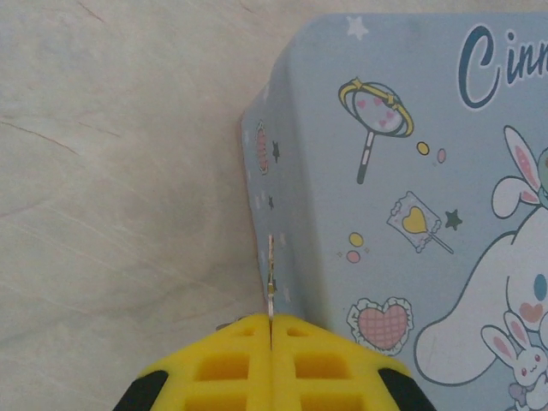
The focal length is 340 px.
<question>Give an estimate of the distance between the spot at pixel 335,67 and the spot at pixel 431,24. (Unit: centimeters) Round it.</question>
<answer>3 cm</answer>
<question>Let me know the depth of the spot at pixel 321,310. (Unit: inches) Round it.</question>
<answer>3 in</answer>
